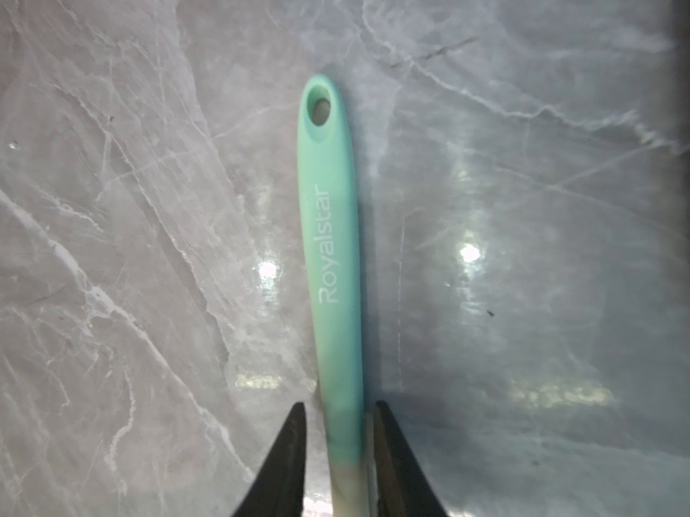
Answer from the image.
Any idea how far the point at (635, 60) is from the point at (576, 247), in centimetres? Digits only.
5.1
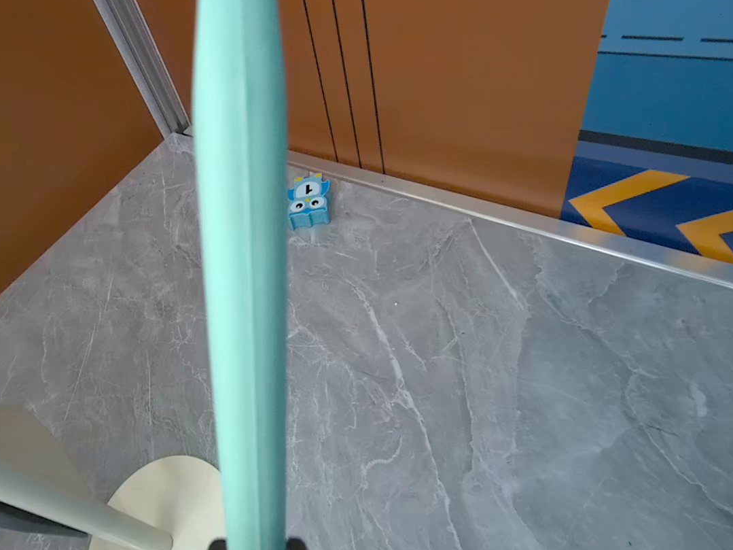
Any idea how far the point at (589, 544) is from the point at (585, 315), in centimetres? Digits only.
17.0
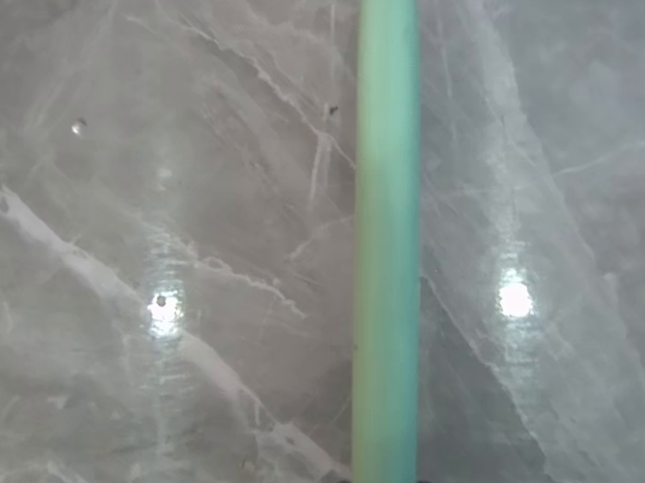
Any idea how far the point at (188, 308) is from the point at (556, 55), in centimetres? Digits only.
10.8
